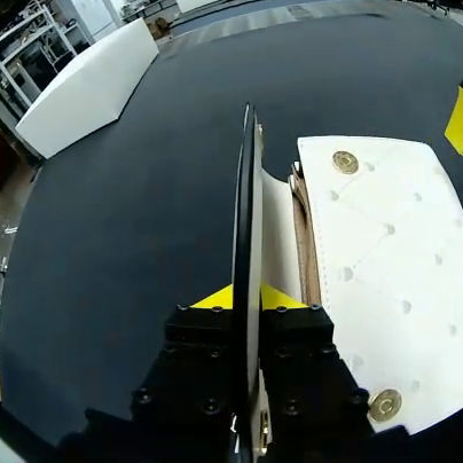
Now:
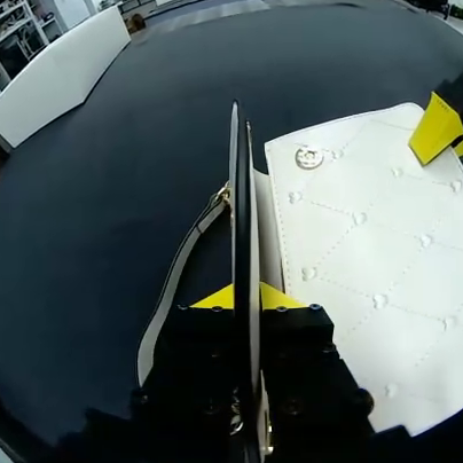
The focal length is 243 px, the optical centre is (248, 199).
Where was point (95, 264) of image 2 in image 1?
[140, 281]
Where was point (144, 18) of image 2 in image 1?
[169, 24]
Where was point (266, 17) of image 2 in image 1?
[294, 31]
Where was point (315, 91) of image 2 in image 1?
[345, 117]
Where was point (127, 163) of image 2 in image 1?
[167, 186]
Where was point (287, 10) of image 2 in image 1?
[313, 23]
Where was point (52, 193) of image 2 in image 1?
[91, 209]
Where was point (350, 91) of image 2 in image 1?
[377, 116]
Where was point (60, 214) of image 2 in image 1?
[101, 232]
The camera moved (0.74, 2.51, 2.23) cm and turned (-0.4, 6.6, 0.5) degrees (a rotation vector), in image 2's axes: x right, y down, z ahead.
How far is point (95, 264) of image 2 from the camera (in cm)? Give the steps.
Same point in image 1: (140, 281)
Lens distortion: too large to triangulate
Depth ≈ 19.7 cm
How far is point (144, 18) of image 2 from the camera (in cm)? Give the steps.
Same point in image 1: (169, 24)
Lens distortion: too large to triangulate
Depth ≈ 84.7 cm
